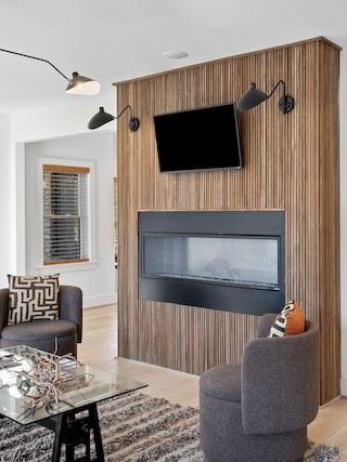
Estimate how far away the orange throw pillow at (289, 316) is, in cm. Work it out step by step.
Endpoints: (270, 328), (305, 328)
True span ≈ 18.5 cm
Span in pixels = 305 - 270 = 35 px
Focal length ≈ 540 px
Depth = focal length × true span / span in pixels = 540 × 18.5 / 35 = 285.4 cm
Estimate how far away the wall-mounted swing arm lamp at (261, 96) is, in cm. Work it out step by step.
Endpoints: (237, 101), (294, 105)
True span ≈ 37.0 cm
Span in pixels = √((294 - 237)² + (105 - 101)²) = 57 px
Depth = focal length × true span / span in pixels = 540 × 37.0 / 57 = 350.5 cm
